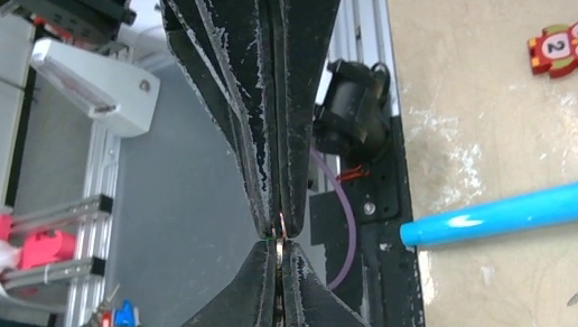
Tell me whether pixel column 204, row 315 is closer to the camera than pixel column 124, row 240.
yep
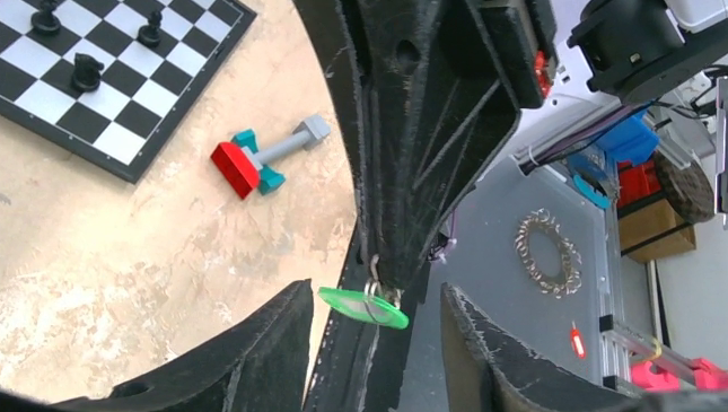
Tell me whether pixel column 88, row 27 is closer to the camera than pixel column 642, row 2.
nope
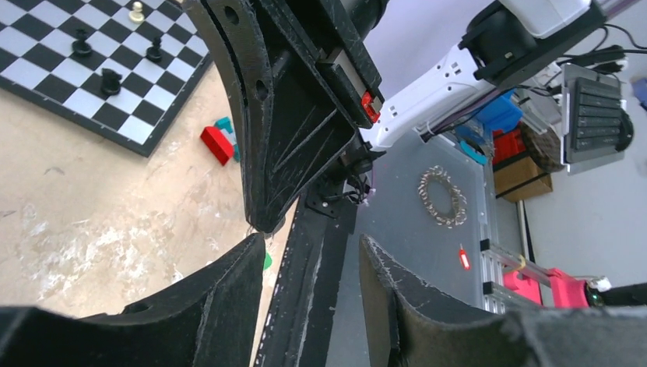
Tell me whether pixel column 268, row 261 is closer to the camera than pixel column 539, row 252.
yep
